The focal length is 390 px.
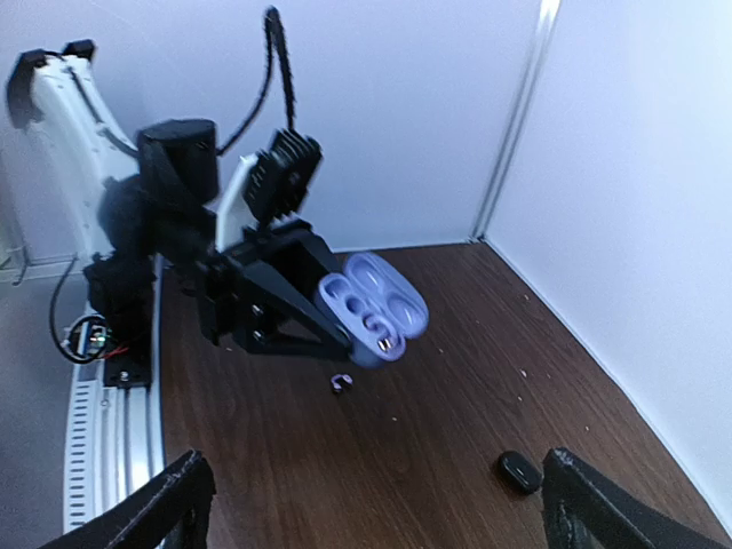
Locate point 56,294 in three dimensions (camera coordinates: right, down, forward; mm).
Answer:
(-517, 37, 490)

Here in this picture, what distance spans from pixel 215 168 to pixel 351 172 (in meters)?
0.468

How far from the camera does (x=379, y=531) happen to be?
353 mm

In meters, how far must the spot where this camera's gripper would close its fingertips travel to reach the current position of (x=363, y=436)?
0.384

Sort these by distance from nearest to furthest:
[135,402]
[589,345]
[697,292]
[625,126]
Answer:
[135,402] < [697,292] < [625,126] < [589,345]

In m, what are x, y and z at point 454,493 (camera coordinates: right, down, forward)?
(0.098, 0.261, 0.400)

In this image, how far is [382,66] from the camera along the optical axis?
609mm

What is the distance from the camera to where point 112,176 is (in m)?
0.291

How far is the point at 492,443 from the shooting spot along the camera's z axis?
465 mm

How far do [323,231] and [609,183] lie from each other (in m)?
0.564

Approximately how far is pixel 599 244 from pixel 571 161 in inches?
6.83

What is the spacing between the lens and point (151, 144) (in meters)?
0.243

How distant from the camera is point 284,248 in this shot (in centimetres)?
25.2

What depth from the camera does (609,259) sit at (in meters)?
0.626

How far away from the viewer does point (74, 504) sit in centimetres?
28.1

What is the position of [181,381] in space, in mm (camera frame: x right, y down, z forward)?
(-248, 142, 452)

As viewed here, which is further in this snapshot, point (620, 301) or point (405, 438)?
point (620, 301)

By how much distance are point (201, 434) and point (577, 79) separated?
2.833ft

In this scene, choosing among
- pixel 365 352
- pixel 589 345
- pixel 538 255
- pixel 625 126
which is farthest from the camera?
pixel 538 255

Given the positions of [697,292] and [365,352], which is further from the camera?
[697,292]

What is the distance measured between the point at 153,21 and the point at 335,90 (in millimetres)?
322

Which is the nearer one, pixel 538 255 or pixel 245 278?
pixel 245 278

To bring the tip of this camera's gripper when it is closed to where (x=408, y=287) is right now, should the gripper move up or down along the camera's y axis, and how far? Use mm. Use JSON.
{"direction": "up", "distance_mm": 46}

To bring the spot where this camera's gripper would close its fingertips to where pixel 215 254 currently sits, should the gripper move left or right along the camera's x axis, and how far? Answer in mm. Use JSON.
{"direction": "left", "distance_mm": 102}

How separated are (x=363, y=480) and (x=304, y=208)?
19.56 inches

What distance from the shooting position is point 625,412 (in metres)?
0.534

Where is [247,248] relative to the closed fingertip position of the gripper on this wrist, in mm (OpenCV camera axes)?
(-82, -70, 151)
